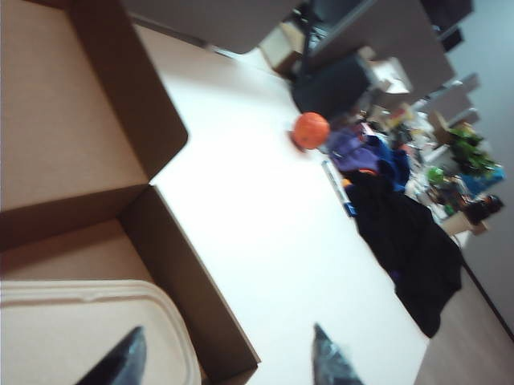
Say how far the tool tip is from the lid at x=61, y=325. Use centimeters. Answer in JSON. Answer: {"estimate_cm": 18.6}
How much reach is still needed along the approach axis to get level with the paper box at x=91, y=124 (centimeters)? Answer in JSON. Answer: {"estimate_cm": 23.9}
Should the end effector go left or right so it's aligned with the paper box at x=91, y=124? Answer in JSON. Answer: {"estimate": "left"}
